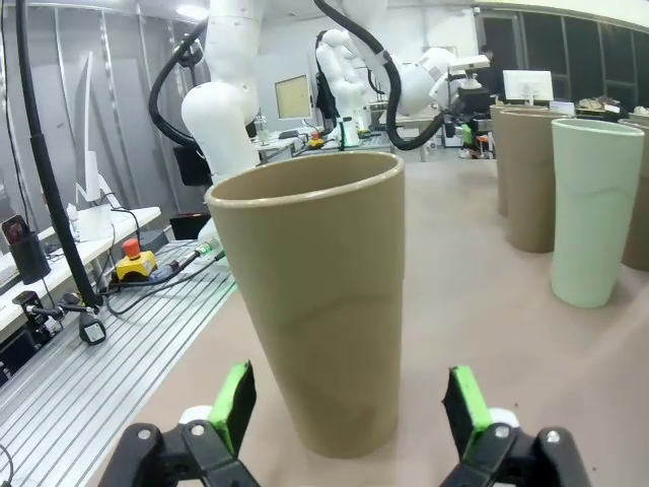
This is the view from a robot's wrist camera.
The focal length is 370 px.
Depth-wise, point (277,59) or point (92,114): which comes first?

point (92,114)

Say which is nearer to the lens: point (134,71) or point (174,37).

point (134,71)

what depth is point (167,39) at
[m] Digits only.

3.86

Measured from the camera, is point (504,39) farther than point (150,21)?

yes

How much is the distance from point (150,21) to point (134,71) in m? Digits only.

0.77

